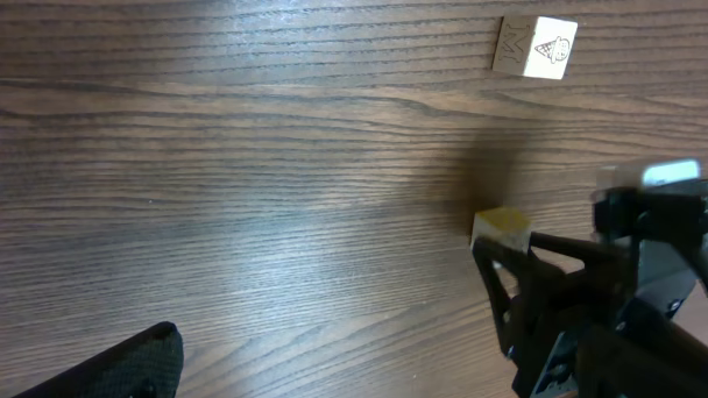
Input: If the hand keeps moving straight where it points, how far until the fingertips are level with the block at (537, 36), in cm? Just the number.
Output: 15.0
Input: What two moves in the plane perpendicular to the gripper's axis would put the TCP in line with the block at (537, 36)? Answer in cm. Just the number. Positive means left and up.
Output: -8.7, 6.7
